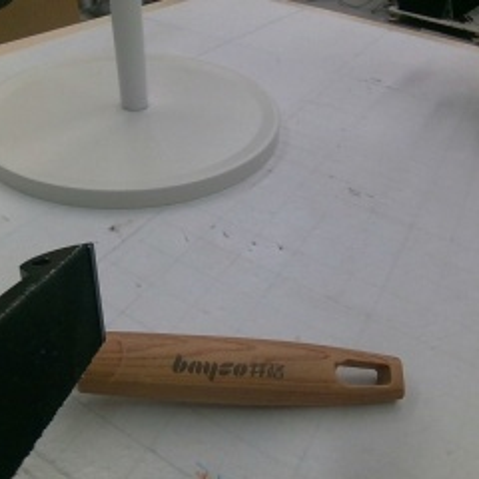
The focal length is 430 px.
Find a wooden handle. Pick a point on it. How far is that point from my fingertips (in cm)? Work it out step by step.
Where the fingertips would meet: pixel (300, 268), depth ≈ 11.4 cm
Wooden handle: pixel (208, 370), depth ≈ 15.1 cm
Ahead = object depth − fingertip depth = 15.1 − 11.4 = 3.7 cm
Right of the fingertips ≈ -2.9 cm
Down from the fingertips ≈ 3.8 cm
Distance = √(ahead² + right² + down²) = √(3.7² + (-2.9)² + 3.8²) = 6.0 cm
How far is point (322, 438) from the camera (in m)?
0.155
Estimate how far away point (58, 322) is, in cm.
8.3
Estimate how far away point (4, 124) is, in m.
0.274
